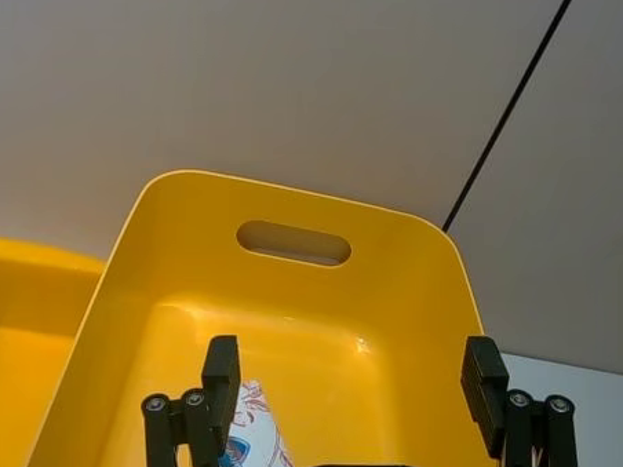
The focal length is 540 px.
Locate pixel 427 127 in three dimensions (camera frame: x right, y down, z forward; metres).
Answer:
(0.069, -0.063, 0.321)

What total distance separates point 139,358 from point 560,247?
0.30 metres

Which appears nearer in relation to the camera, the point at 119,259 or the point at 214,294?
the point at 119,259

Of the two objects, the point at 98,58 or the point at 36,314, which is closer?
the point at 98,58

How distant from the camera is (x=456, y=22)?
0.28 m

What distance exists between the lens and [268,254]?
1.286 feet

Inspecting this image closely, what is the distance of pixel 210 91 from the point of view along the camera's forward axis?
12.25 inches

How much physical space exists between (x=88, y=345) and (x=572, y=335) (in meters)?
0.37

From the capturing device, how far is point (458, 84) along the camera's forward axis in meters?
0.30

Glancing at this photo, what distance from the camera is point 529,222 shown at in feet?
1.19

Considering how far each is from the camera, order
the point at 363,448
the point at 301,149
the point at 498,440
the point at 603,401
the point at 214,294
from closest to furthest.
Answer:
the point at 498,440, the point at 301,149, the point at 363,448, the point at 214,294, the point at 603,401

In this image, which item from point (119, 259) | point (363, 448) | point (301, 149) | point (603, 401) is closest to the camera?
point (119, 259)

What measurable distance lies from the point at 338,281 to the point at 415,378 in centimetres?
8.8

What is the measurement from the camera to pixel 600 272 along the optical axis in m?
0.39

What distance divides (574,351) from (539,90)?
0.26 metres

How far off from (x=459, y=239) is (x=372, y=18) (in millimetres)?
166

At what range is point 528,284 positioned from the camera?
1.322ft

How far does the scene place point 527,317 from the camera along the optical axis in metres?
0.43

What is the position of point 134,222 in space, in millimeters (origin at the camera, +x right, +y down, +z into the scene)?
(-100, -6, 308)

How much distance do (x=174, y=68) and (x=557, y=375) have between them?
0.38 meters

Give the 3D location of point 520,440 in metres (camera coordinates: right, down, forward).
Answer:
(0.054, 0.053, 0.136)

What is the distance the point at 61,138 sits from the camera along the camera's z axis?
336 millimetres

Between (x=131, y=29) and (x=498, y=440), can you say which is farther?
(x=131, y=29)
